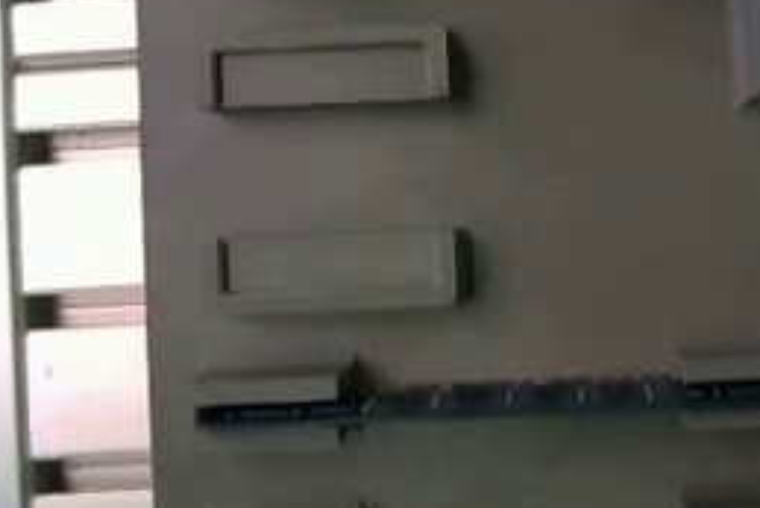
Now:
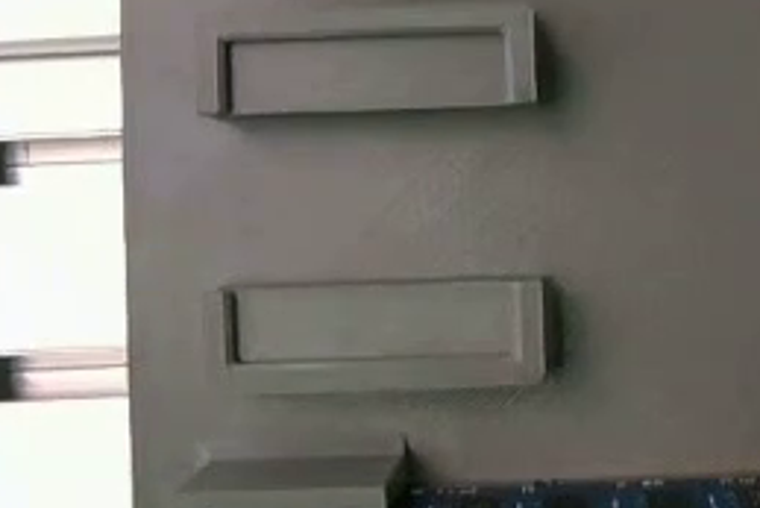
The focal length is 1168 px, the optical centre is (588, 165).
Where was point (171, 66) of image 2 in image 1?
[176, 73]
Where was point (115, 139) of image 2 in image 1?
[134, 129]
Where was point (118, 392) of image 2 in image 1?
[138, 321]
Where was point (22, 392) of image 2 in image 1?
[64, 322]
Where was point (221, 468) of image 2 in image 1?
[216, 373]
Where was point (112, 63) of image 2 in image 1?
[131, 70]
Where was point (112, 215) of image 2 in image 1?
[132, 186]
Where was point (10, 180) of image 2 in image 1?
[53, 160]
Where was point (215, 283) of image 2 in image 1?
[211, 235]
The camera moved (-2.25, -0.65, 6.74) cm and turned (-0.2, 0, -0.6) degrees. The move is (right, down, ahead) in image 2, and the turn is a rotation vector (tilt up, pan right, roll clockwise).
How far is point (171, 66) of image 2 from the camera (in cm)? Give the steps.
Match in image 1: (176, 73)
Lens distortion: small
With the camera's turn undone = (176, 73) rotated by (0.2, 0, 0.6) degrees = (177, 65)
Parallax in x = 177 - 171 = 6 px, too small to triangulate
Depth ~ 20.8 cm
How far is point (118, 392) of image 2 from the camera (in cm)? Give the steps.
Match in image 1: (138, 321)
Lens distortion: small
With the camera's turn undone = (138, 321) rotated by (0.2, 0, 0.6) degrees = (137, 312)
Parallax in y = 312 - 392 = -80 px
Pixels from centre = 312 - 165 = 147 px
Depth = (focal length * move down - pixels from centre * move ahead) / parallax = (1168 * (-0.65) - 147 * 6.74) / (-80) = (-759.2 - 990.78) / (-80) = -1749.98 / (-80) = 21.9 cm
